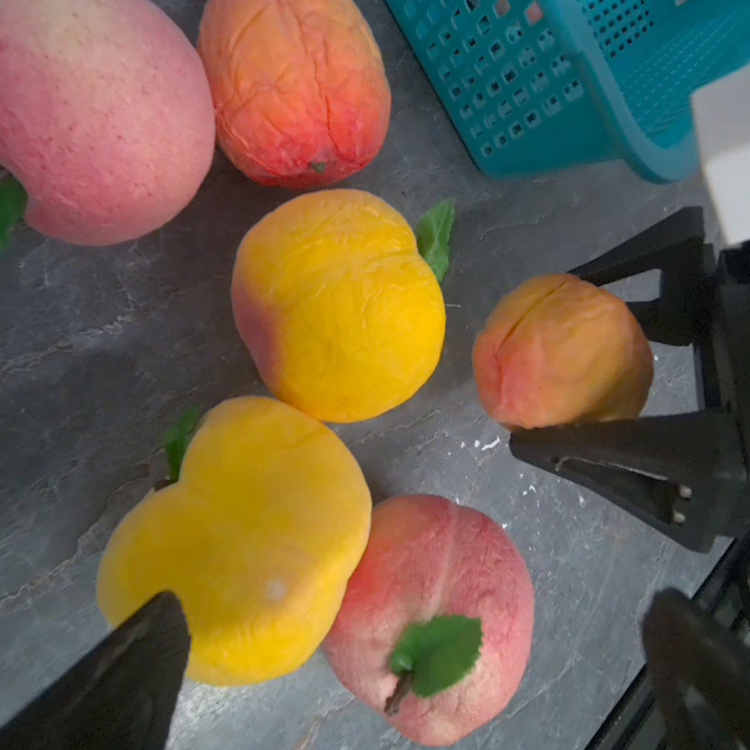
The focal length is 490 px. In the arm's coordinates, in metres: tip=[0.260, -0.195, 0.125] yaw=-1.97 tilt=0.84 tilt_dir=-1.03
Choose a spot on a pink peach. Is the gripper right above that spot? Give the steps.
Pink peach: at (440, 561)
Going straight down, the gripper lands at: (318, 557)
Gap right in the image ~ 0.046 m
Gap up in the image ~ -0.009 m
Image right, in the arm's axes = (cos(yaw), sin(yaw)) = (cos(-1.97), sin(-1.97)) = (-0.389, -0.921)
Image up, in the arm's axes = (-sin(yaw), cos(yaw)) = (0.921, -0.389)
Move = gap right * image right + gap up * image up = 0.046 * (-0.389, -0.921) + (-0.009) * (0.921, -0.389) = (-0.026, -0.039) m
New position = tip + move = (0.260, -0.195) + (-0.026, -0.039) = (0.234, -0.234) m
Length of the move = sqrt((-0.026)**2 + (-0.039)**2) = 0.047 m
Lined up (within 0.02 m)? 0.047 >= 0.02, so no
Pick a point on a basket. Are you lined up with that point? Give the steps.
Basket: at (551, 110)
Going straight down, the gripper lands at: (318, 557)
Gap right in the image ~ 0.100 m
Gap up in the image ~ 0.160 m
Image right, in the arm's axes = (cos(yaw), sin(yaw)) = (cos(-1.97), sin(-1.97)) = (-0.389, -0.921)
Image up, in the arm's axes = (-sin(yaw), cos(yaw)) = (0.921, -0.389)
Move = gap right * image right + gap up * image up = 0.100 * (-0.389, -0.921) + 0.160 * (0.921, -0.389) = (0.108, -0.154) m
New position = tip + move = (0.260, -0.195) + (0.108, -0.154) = (0.368, -0.349) m
Length of the move = sqrt(0.108**2 + (-0.154)**2) = 0.188 m
Lined up (within 0.02 m)? 0.188 >= 0.02, so no
